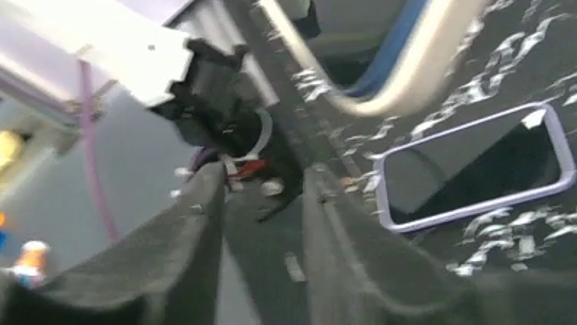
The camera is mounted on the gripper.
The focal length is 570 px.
From the fingertips, the distance to the phone near (506,160) comes to 0.36 metres.
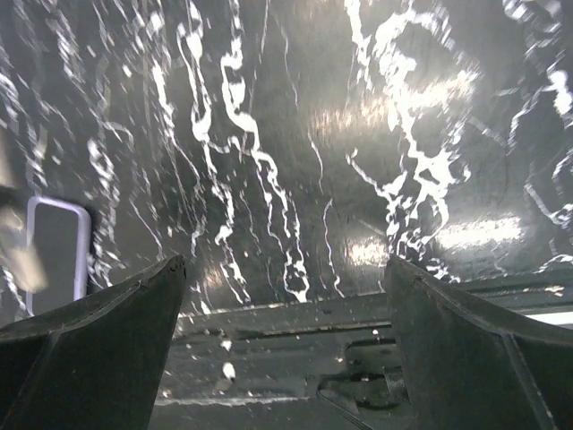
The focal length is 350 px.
From the fingertips, the distance to the phone near (58,228) comes to 0.36 metres.
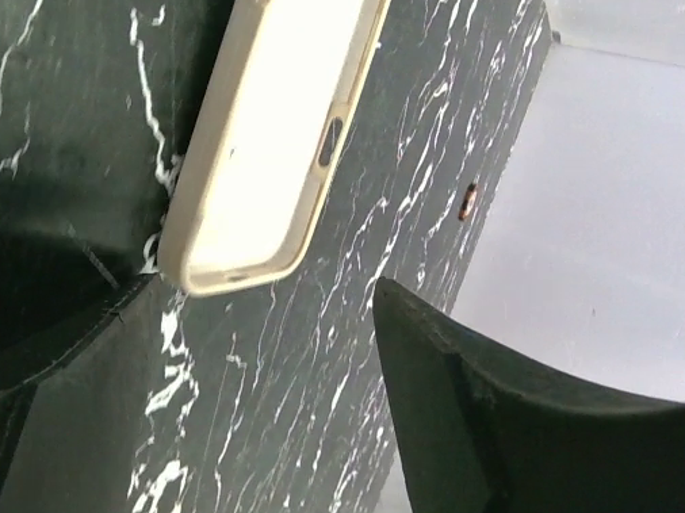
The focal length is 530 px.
From the fingertips, the distance to the white phone case near (312,6) comes to 0.09 metres.
